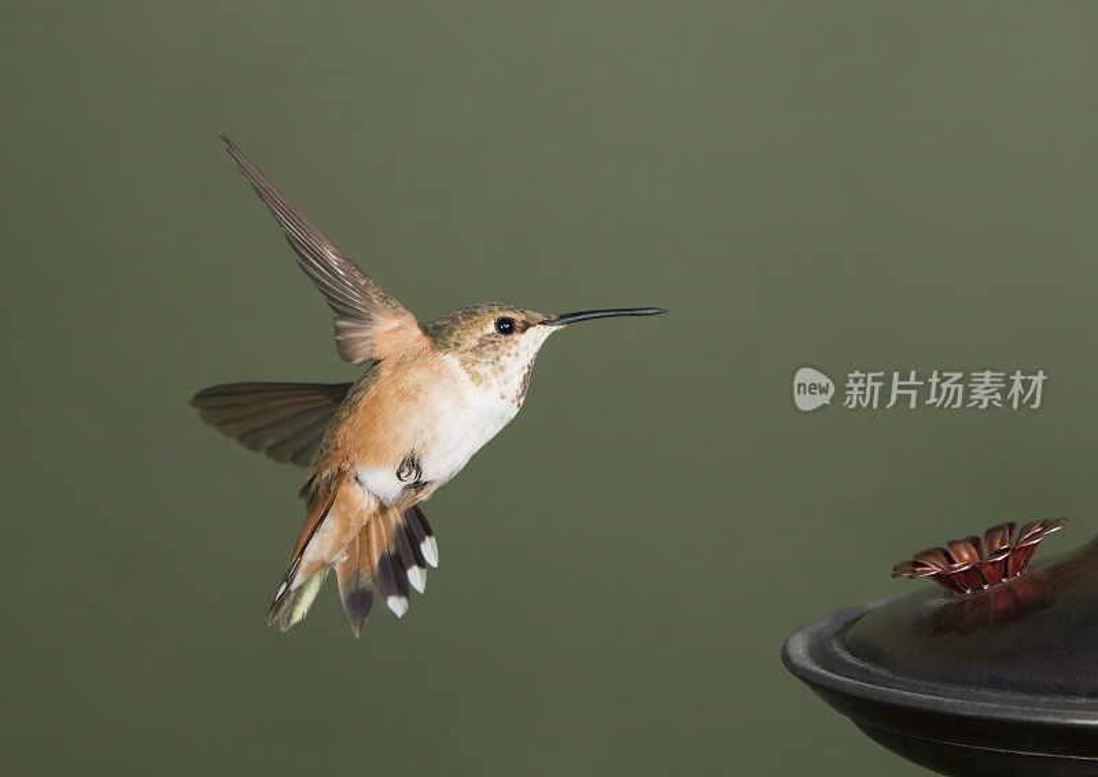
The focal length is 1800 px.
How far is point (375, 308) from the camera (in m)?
0.255
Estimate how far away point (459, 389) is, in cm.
24.3
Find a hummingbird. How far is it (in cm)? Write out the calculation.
Position in the image: (380, 419)
Edge pixels: (286, 629), (409, 312)
Size in the image = sqrt((409 - 286)^2 + (629 - 312)^2) = 340 px
True size: about 4.8 cm
Depth = focal length * true size / size in the image = 1800 * 4.8 / 340 = 25.4 cm
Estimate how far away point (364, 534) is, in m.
0.262
